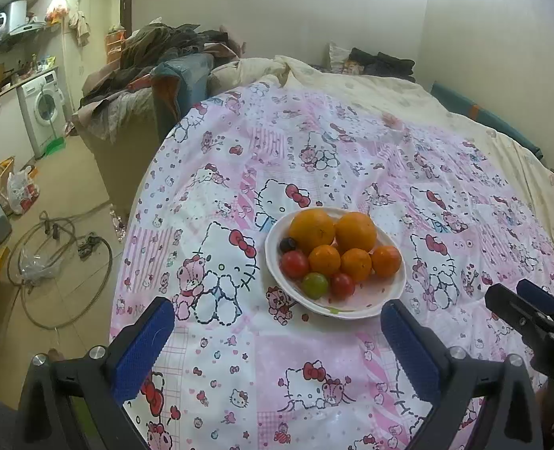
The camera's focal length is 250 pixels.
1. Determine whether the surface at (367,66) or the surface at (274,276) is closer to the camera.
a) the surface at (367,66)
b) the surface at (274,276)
b
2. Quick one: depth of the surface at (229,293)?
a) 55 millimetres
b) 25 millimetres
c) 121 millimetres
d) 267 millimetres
d
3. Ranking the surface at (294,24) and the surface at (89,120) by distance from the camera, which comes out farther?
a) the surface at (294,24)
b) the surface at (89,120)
a
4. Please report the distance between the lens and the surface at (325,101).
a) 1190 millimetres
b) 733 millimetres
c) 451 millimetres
b
